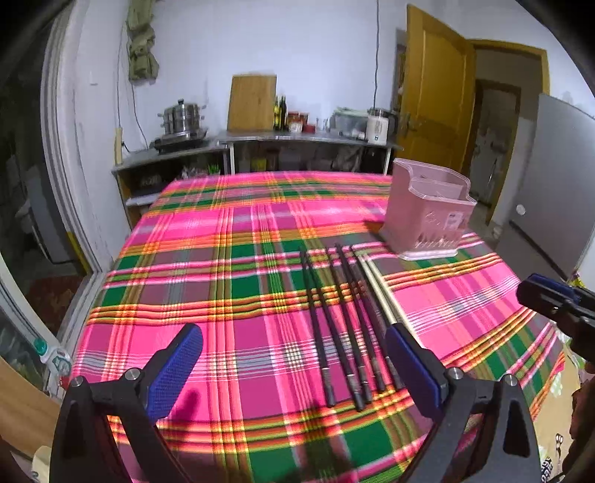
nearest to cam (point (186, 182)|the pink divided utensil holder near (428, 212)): pink divided utensil holder near (428, 212)
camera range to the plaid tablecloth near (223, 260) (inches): 12.5
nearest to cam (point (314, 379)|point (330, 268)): point (314, 379)
